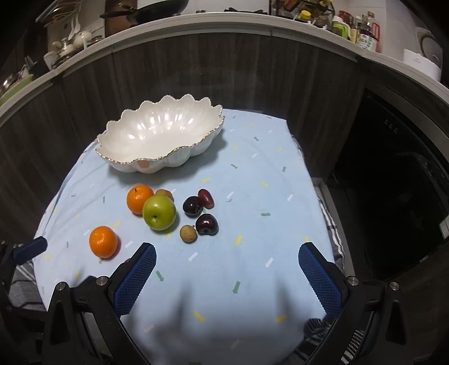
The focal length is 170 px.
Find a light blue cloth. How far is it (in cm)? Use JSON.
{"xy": [184, 318], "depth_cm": 15.2}
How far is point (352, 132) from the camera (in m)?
0.563
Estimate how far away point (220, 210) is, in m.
0.253
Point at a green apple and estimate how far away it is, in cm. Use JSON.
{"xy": [159, 209], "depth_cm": 20.7}
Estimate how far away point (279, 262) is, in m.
0.198
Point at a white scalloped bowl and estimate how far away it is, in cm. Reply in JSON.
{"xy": [156, 136], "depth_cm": 38.8}
